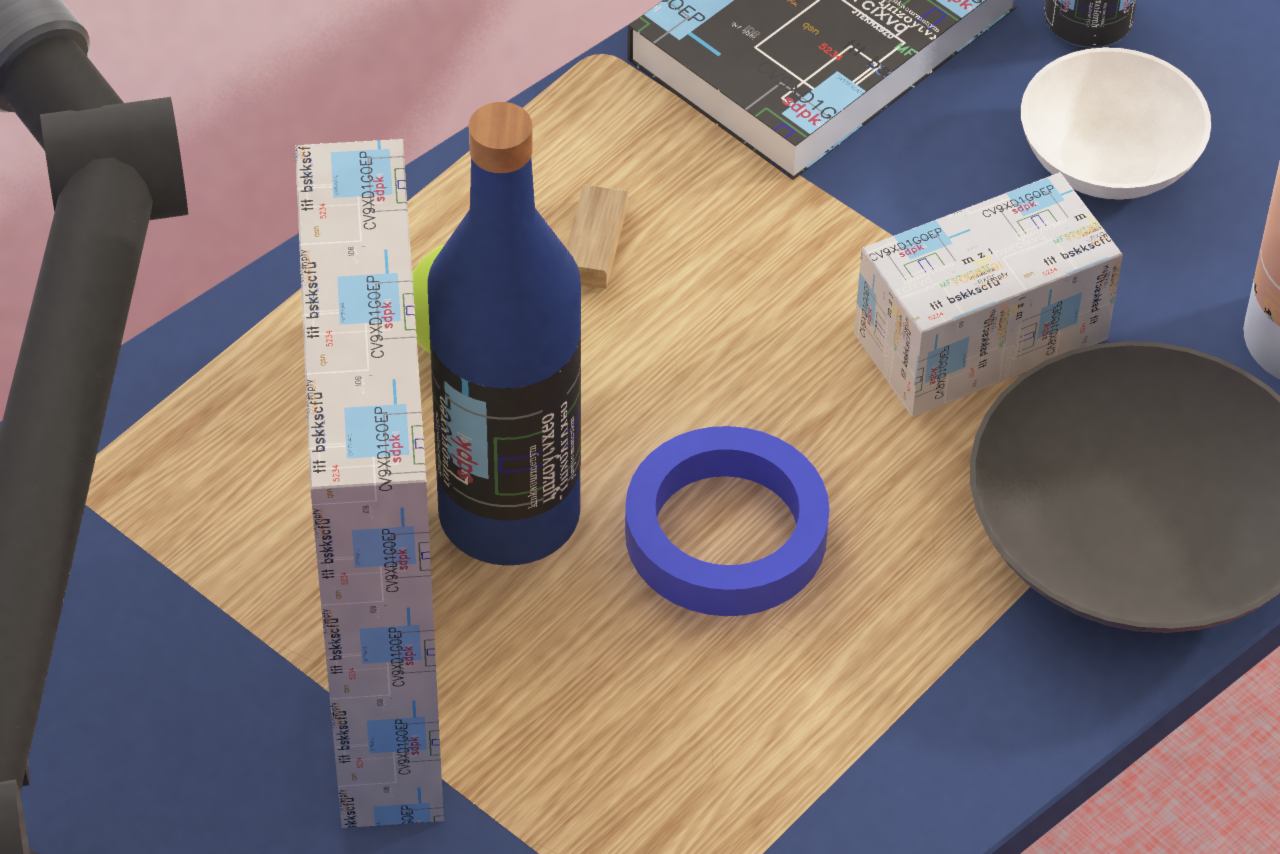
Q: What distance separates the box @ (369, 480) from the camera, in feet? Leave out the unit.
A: 5.5
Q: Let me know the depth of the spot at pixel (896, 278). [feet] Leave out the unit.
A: 6.6
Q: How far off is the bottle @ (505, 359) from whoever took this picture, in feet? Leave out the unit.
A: 6.1
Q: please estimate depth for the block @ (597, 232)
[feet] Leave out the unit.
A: 6.9
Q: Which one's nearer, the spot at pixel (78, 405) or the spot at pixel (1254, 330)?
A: spot at pixel (78, 405)
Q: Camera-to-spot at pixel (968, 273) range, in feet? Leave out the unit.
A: 6.6
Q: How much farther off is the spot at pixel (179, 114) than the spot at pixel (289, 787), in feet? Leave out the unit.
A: 1.9
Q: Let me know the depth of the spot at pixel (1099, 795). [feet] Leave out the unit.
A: 9.1
